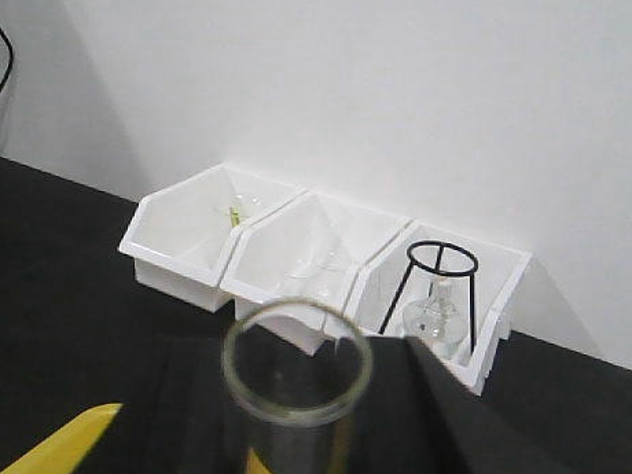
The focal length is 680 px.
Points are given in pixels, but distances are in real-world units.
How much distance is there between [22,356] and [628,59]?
0.732 m

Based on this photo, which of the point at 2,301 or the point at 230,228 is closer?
the point at 2,301

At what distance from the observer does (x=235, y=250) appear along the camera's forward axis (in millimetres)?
823

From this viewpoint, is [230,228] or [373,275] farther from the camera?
[230,228]

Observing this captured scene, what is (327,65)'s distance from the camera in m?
0.903

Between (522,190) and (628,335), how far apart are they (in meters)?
0.215

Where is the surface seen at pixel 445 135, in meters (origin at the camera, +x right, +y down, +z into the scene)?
(0.164, -0.129, 0.865)

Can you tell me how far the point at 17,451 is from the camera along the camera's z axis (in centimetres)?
61.9

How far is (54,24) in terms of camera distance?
1.090m

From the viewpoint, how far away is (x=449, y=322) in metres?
0.805

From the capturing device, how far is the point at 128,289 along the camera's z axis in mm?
891

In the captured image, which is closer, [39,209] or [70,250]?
[70,250]

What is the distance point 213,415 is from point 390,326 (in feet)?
2.387

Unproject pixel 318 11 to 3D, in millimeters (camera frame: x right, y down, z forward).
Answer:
(3, -296, 882)

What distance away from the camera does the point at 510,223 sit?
869 millimetres

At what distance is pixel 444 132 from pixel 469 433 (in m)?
0.806

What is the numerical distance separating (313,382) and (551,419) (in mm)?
733

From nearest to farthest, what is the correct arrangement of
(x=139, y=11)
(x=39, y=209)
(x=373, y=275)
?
1. (x=373, y=275)
2. (x=139, y=11)
3. (x=39, y=209)

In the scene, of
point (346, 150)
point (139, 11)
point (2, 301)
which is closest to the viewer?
point (2, 301)

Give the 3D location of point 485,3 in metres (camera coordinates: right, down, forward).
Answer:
(0.196, -0.271, 0.790)

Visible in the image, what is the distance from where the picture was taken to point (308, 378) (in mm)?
94

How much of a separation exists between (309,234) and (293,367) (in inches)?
34.33

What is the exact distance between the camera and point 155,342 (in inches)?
31.22
